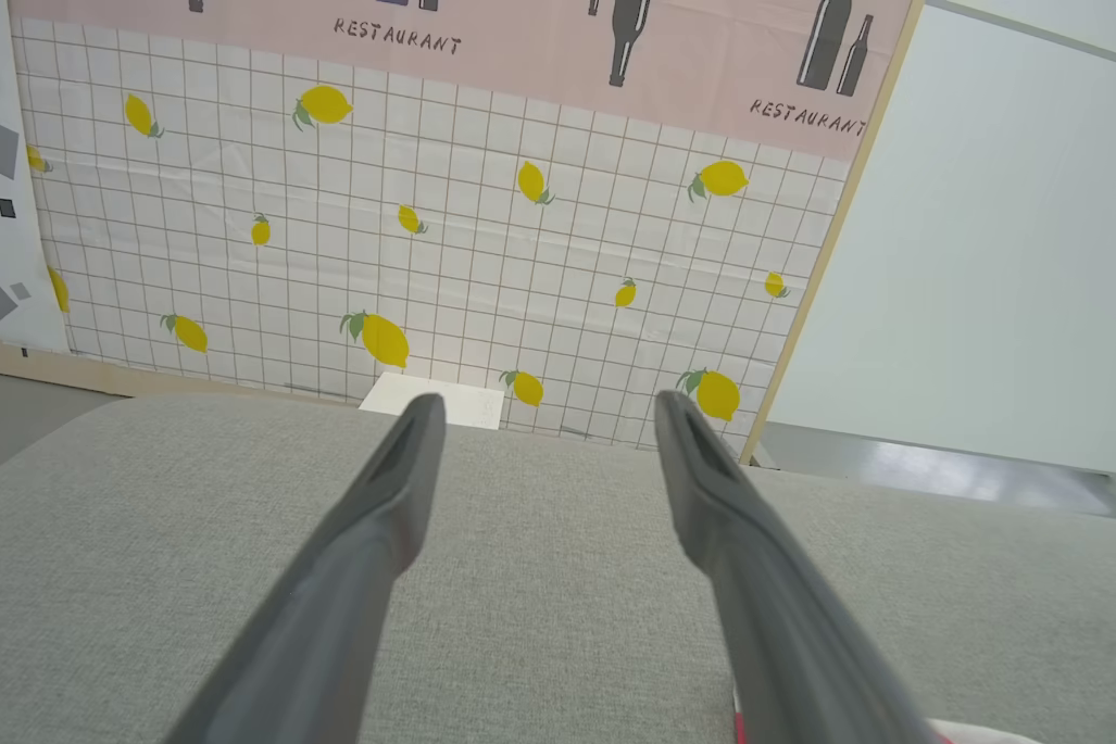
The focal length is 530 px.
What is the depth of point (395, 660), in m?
0.226
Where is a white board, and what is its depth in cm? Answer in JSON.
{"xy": [1010, 338], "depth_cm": 106.5}
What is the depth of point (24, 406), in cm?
90.4
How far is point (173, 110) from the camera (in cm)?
75.9
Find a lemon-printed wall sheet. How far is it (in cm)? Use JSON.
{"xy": [377, 221], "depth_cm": 82.1}
